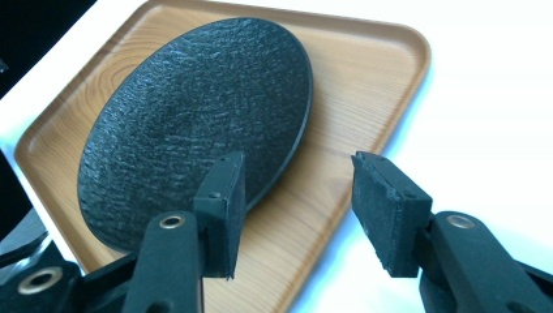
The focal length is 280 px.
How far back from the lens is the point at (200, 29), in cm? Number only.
26.8

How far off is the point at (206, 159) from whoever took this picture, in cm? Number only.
21.3

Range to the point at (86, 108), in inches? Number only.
13.0

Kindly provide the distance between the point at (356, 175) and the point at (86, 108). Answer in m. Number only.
0.344

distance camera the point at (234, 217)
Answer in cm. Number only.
8.2

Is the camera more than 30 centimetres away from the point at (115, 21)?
Yes.

